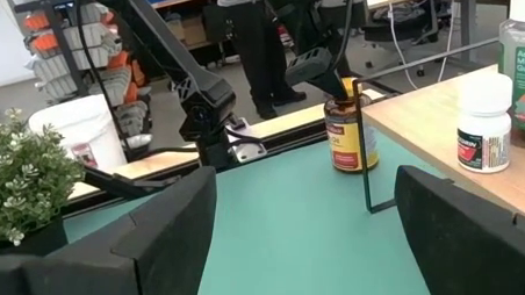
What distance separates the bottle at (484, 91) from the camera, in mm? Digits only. 253
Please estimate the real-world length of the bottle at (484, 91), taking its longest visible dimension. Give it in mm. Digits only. 71
